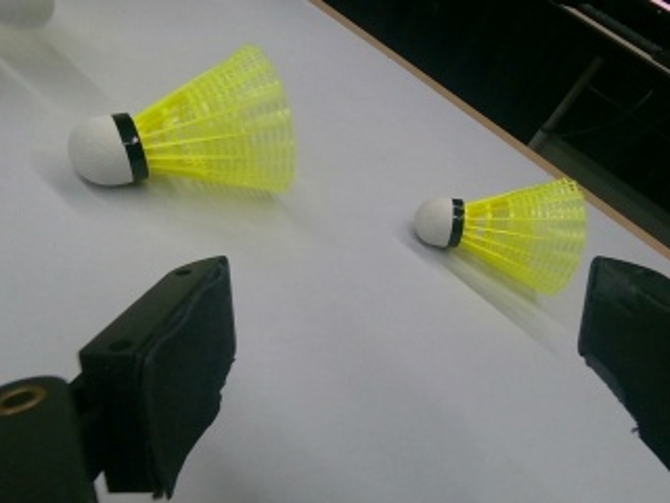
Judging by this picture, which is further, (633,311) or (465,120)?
(465,120)

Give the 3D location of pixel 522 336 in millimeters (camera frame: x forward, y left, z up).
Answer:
(221, -94, -42)

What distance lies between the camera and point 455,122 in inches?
15.83

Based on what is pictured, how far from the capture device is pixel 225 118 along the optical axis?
0.609 ft

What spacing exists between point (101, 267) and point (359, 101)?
24.5 cm

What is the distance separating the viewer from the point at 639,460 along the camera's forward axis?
0.188 m

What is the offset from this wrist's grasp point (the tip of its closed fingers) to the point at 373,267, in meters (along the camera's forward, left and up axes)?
(0.105, -0.001, -0.001)

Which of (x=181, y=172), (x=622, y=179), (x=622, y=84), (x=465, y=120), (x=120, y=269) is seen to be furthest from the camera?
(x=622, y=179)

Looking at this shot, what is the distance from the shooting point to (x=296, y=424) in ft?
0.481

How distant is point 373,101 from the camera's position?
36.2 cm

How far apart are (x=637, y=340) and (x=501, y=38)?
5.418ft

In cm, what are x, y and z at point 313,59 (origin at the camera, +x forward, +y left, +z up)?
(37.7, 1.7, 15.8)

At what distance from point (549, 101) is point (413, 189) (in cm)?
145.0

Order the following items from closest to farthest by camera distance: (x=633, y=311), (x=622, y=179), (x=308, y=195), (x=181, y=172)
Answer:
(x=633, y=311), (x=181, y=172), (x=308, y=195), (x=622, y=179)

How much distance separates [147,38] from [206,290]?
0.268m

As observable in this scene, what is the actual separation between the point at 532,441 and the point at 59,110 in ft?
0.814

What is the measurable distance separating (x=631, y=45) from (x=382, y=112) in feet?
3.526

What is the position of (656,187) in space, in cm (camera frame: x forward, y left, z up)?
(147.0, -110.1, 22.0)

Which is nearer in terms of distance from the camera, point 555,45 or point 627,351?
point 627,351

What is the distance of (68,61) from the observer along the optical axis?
0.793 feet

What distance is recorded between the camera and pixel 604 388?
21.4 cm

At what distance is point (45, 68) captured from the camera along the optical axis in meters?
0.230

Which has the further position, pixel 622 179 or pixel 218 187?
pixel 622 179

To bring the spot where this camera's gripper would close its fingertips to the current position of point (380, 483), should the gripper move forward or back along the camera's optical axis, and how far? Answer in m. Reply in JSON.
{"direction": "forward", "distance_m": 0.031}

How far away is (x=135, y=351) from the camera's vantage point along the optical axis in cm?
6.3

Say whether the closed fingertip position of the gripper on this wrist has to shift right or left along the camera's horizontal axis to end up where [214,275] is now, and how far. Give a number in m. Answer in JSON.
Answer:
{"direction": "left", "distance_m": 0.041}

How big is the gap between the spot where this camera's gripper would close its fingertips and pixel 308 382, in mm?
67
